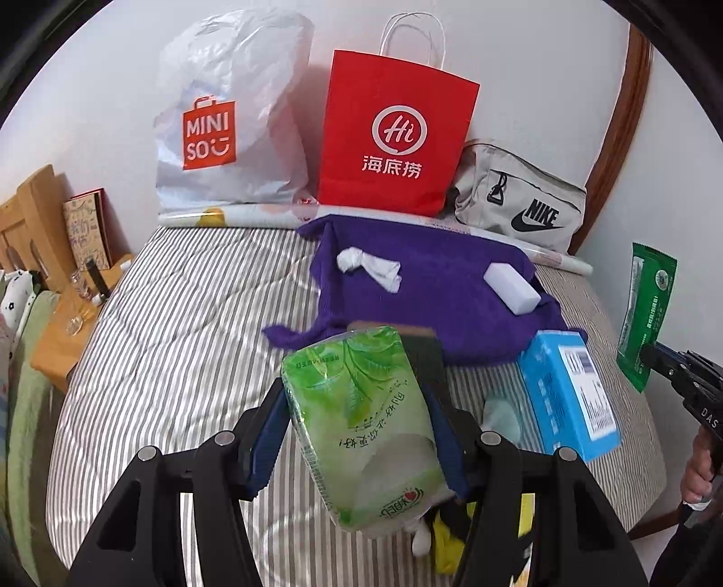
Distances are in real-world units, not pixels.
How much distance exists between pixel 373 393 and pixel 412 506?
0.163 ft

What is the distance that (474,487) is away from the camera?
0.06m

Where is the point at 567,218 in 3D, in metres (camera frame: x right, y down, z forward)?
(0.446, -0.202, 0.440)

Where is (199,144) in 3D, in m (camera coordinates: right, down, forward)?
(-0.212, -0.229, 0.278)

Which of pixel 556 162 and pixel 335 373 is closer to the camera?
pixel 335 373

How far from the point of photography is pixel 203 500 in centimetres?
4.9

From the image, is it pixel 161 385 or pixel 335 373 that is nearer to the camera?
pixel 335 373

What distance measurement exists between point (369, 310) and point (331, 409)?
0.712 ft

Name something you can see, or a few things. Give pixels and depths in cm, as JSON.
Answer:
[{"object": "blue packet", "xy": [570, 392], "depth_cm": 21.2}, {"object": "green tissue pack", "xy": [362, 424], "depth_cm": 9.4}, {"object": "purple towel", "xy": [434, 289], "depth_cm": 35.5}, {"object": "white sponge block", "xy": [511, 286], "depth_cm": 34.4}, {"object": "striped bed", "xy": [181, 343], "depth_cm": 24.7}]

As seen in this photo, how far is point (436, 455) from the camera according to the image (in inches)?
3.65

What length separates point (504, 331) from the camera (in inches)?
12.80

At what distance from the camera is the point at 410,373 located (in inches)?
4.30

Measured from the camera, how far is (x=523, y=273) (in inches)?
15.29

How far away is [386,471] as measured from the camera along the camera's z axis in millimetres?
87

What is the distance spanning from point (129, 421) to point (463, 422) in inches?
10.81

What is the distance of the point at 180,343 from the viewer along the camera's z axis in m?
0.25

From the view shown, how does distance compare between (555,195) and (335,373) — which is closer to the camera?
(335,373)

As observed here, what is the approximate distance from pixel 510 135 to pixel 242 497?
697 millimetres
